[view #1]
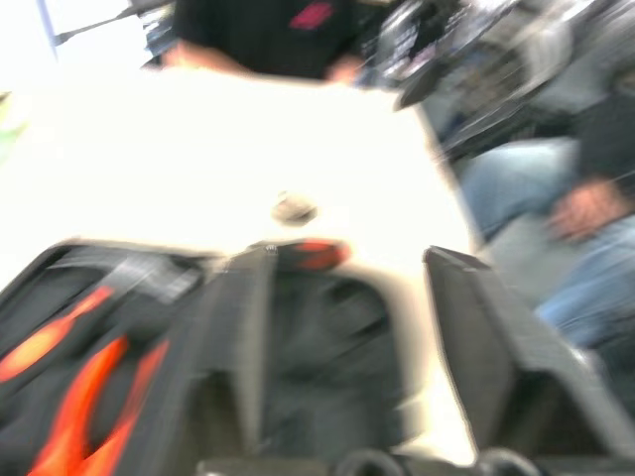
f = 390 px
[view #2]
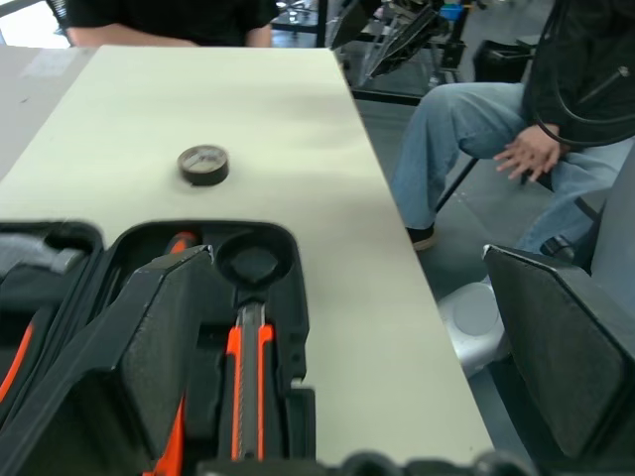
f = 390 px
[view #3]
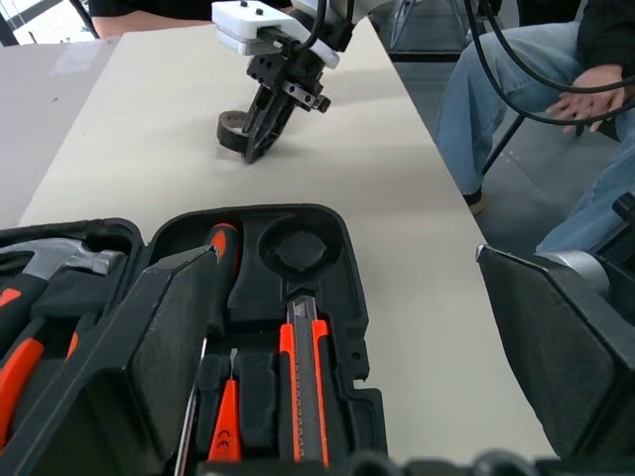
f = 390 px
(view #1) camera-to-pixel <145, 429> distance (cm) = 6.3
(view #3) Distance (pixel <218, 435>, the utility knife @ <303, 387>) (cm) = 4.7
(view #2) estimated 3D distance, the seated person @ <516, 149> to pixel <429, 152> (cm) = 20.7
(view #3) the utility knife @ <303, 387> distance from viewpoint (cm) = 20.5
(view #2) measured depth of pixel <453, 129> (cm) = 98.5
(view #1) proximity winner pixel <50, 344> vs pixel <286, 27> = pixel <50, 344>
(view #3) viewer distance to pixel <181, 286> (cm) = 7.8
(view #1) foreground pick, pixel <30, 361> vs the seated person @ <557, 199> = pixel <30, 361>
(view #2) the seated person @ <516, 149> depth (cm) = 94.8
